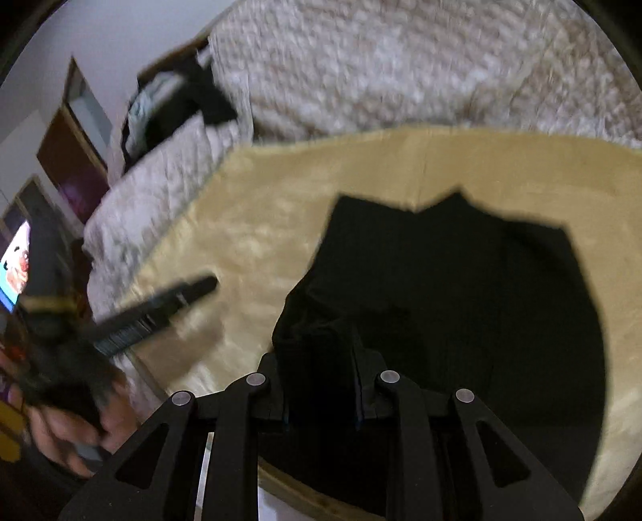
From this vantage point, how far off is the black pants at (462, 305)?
13.9 centimetres
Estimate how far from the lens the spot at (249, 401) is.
6.6 centimetres
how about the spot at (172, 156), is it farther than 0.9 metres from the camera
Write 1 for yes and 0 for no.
0
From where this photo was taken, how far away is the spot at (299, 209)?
32.3 centimetres
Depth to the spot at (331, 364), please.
7.6 centimetres
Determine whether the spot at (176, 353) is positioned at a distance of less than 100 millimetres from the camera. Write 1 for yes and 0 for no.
0
